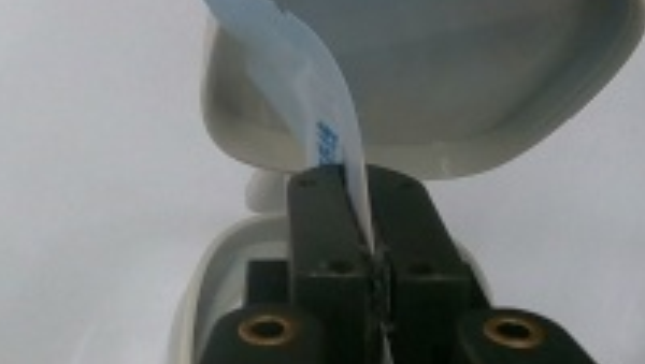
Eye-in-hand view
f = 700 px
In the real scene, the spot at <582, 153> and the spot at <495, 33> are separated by twenty-one centimetres, point to point.
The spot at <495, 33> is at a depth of thirteen centimetres.
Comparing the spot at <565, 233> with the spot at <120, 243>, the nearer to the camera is the spot at <120, 243>.
